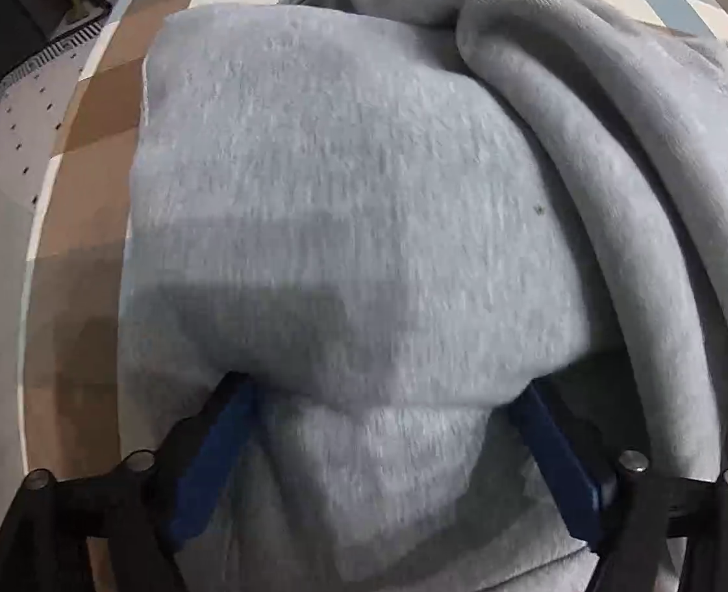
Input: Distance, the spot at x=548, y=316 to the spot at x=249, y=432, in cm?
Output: About 8.6 cm.
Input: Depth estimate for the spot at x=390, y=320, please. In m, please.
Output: About 0.092 m.
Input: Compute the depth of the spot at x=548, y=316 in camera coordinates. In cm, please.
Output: About 9.2 cm.
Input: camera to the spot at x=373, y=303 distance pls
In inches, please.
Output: About 3.6 in.
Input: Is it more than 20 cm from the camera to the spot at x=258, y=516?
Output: No.
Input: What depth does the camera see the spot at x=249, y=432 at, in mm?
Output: About 106 mm.
